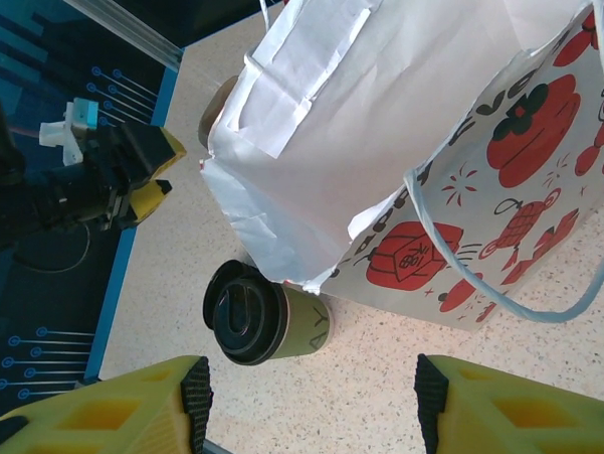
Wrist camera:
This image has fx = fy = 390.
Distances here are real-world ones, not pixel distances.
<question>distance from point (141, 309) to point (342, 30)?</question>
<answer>It comes to 61.8 centimeters.</answer>
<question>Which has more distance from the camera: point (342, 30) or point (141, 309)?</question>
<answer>The farther one is point (141, 309).</answer>
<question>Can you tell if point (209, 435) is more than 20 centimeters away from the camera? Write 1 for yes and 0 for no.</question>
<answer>1</answer>
